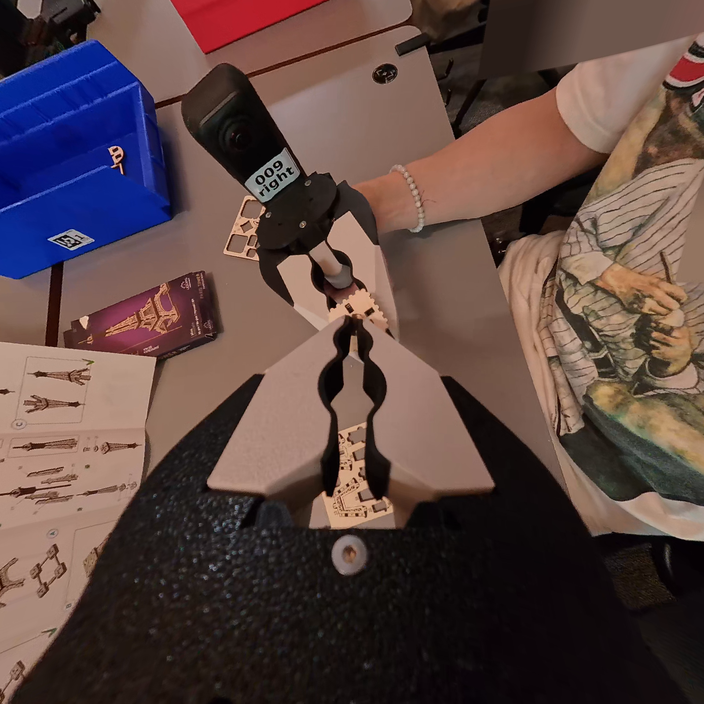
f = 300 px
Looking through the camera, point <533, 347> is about 0.342m away.
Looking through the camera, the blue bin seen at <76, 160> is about 0.481m away.
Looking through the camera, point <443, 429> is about 0.078m away.
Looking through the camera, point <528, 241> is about 0.389m away.
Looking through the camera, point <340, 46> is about 0.448m away.
